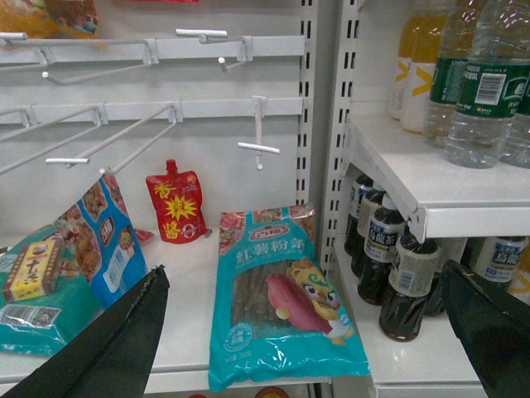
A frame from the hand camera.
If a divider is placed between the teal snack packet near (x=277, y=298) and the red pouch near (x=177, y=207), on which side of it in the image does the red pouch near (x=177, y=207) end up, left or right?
left

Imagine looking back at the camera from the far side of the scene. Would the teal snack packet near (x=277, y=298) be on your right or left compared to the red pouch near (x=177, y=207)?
left

